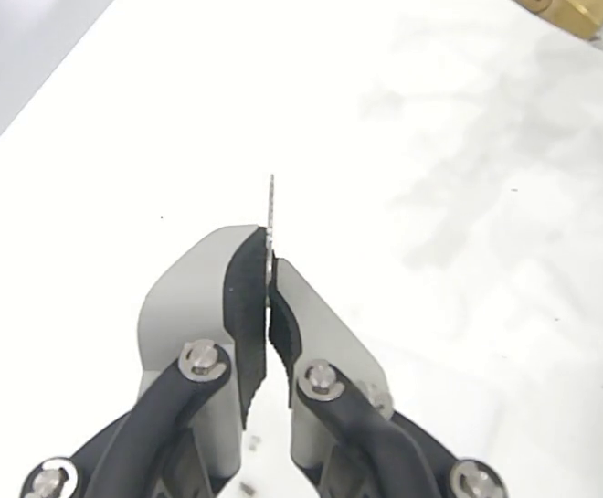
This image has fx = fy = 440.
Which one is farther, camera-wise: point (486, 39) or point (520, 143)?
point (486, 39)
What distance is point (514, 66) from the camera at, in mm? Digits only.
389
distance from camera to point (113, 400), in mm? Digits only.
262
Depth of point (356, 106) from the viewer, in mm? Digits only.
379
